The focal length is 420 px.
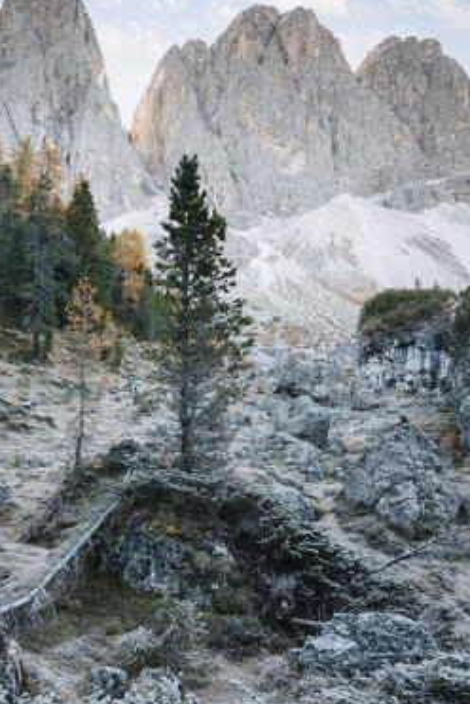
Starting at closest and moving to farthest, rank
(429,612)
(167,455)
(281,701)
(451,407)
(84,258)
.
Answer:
(281,701)
(429,612)
(167,455)
(451,407)
(84,258)

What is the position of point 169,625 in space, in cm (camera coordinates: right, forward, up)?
(-110, 651, -460)

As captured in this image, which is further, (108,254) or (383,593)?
(108,254)

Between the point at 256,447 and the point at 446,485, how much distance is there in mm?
9192

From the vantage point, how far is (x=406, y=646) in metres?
6.22

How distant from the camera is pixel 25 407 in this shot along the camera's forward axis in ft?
67.0

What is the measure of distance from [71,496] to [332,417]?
18.4 m

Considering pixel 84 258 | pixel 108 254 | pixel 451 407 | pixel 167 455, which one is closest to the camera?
pixel 167 455

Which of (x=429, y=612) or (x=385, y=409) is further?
(x=385, y=409)

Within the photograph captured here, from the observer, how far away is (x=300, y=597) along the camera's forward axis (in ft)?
26.5

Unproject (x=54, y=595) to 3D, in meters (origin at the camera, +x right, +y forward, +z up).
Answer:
(-3.19, 6.74, -4.31)

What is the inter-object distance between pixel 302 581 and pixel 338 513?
22.7 feet

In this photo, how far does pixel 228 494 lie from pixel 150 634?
3.86 meters

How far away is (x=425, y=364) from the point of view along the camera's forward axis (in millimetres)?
37299

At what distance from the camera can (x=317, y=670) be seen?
5843 millimetres

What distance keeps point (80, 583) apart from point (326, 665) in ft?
15.1

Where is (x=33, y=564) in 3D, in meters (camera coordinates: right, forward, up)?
(-4.02, 7.63, -4.26)

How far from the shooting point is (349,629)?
674cm

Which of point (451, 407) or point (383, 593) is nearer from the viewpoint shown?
point (383, 593)

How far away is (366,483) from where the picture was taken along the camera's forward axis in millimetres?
15115

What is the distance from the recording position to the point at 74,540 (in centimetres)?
779

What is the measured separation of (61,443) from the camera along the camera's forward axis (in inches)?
706

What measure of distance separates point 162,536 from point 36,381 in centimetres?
2034
